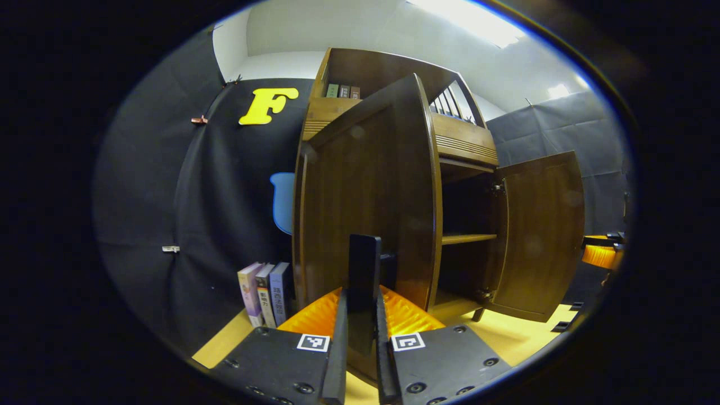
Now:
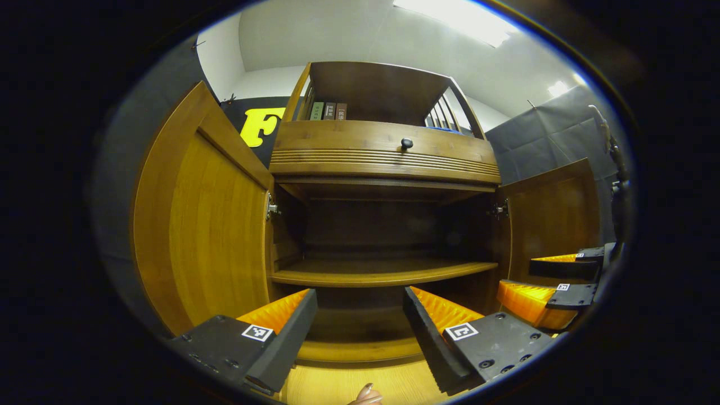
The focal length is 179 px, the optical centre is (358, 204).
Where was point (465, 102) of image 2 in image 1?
[469, 94]
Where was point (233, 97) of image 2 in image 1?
[239, 77]
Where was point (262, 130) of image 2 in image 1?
[271, 109]
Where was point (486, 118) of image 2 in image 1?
[485, 111]
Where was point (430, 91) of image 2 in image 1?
[437, 82]
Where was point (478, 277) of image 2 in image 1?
[481, 245]
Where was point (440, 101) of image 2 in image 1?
[445, 92]
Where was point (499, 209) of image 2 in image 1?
[497, 187]
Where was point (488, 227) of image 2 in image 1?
[487, 203]
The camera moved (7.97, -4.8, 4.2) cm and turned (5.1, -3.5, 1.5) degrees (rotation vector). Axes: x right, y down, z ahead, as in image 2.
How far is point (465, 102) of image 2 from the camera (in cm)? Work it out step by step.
Match in image 1: (469, 94)
Lens distortion: too large to triangulate
Estimated depth ≈ 46.9 cm
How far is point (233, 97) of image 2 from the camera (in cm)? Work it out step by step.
Match in image 1: (239, 77)
Lens distortion: too large to triangulate
Estimated depth ≈ 77.2 cm
